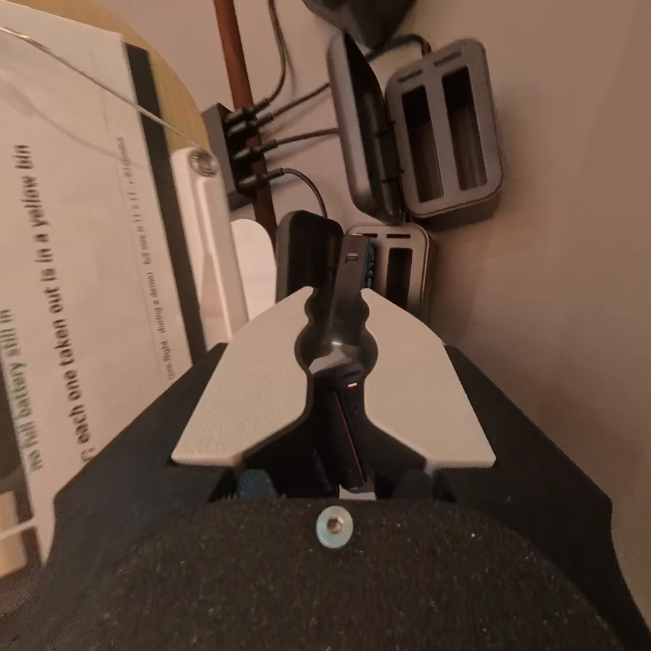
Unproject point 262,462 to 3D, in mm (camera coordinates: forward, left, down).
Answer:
(67, 13, 29)

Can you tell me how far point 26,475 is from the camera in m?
0.108

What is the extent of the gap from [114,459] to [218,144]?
0.235 m

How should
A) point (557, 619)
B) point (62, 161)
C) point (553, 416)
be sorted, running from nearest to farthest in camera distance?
point (557, 619) < point (62, 161) < point (553, 416)

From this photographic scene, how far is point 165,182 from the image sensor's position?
0.139 metres

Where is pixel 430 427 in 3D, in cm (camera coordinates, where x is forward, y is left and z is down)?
(6.9, -2.4, 2.3)

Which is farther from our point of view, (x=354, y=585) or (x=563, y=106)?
(x=563, y=106)

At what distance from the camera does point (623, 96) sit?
0.147 metres

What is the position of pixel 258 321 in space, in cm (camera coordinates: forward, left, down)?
(10.4, 2.2, -0.1)

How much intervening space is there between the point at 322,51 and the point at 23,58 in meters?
0.176

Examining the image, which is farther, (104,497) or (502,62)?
(502,62)

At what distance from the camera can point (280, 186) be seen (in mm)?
242

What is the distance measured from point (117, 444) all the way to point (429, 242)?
14.9 cm

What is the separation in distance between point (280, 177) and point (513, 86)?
0.156 meters

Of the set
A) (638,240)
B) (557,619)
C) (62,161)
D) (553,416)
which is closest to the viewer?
(557,619)

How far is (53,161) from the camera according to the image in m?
0.118

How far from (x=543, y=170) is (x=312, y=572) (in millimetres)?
214

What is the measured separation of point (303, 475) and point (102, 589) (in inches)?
5.28

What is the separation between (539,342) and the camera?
177 millimetres

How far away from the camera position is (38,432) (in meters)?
0.111

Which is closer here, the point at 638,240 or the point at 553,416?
the point at 638,240

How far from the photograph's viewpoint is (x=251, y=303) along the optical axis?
0.860ft

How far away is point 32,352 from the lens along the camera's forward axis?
0.111m
